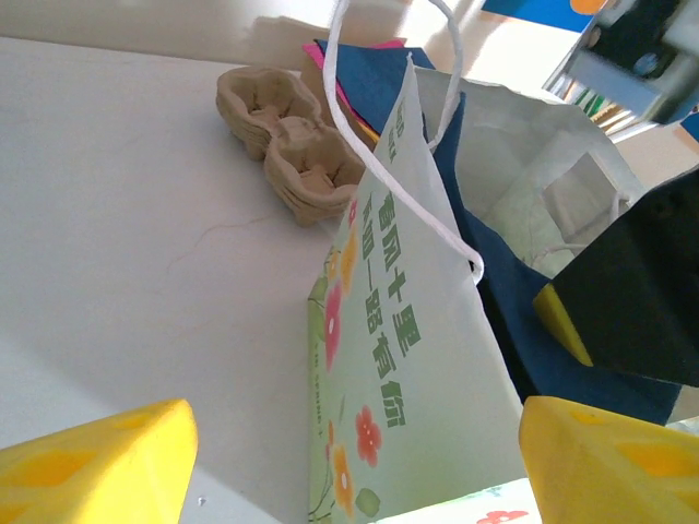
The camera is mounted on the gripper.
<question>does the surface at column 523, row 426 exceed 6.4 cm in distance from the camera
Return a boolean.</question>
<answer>true</answer>
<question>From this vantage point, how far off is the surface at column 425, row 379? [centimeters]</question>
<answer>16.9 cm</answer>
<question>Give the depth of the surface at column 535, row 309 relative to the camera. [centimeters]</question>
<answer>17.3 cm</answer>
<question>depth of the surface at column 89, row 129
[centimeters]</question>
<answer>45.8 cm</answer>
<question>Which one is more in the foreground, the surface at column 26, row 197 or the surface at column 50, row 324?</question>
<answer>the surface at column 50, row 324</answer>
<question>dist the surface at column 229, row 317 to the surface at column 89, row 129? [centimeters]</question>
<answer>26.7 cm</answer>
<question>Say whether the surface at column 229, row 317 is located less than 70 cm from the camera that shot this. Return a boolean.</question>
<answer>true</answer>
